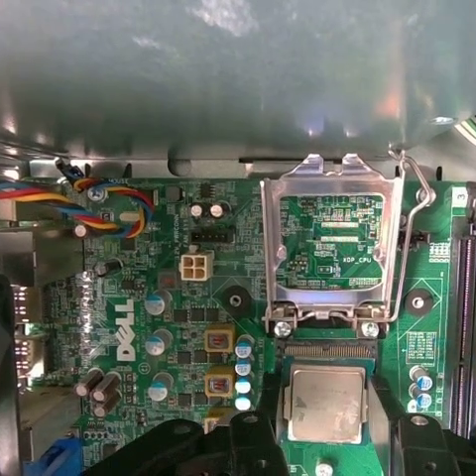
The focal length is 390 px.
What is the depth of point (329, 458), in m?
0.166
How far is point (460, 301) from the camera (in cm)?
15.7
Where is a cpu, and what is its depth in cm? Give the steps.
Position in the image: (326, 405)
Endpoints: (326, 443), (328, 366)
Size in pixels = sqrt((328 - 326)**2 + (443 - 366)**2) = 77 px
True size ~ 3.2 cm
Depth = focal length * true size / size in pixels = 390 * 3.2 / 77 = 16.2 cm
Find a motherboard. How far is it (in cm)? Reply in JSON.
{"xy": [177, 297], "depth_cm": 16.0}
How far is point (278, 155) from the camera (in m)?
0.152
